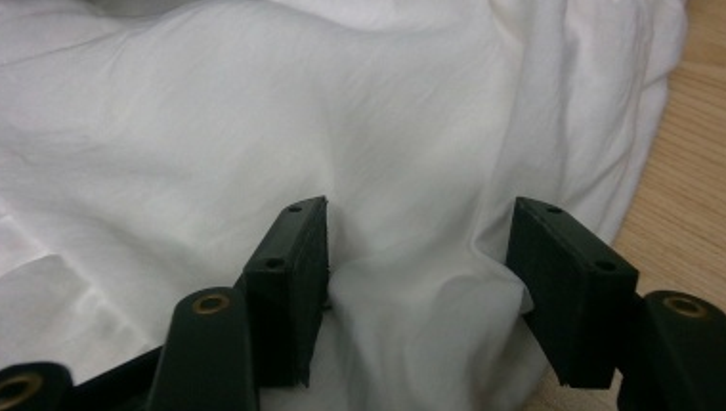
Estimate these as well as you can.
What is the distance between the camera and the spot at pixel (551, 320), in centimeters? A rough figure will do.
Approximately 8 cm.
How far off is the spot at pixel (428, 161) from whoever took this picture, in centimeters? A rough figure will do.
Approximately 10 cm.
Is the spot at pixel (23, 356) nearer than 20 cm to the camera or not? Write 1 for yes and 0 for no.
1
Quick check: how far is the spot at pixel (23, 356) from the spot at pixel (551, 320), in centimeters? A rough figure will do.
Approximately 11 cm.
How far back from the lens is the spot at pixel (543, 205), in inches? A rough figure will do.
Approximately 4 in.
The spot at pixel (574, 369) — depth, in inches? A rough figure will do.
Approximately 3 in.
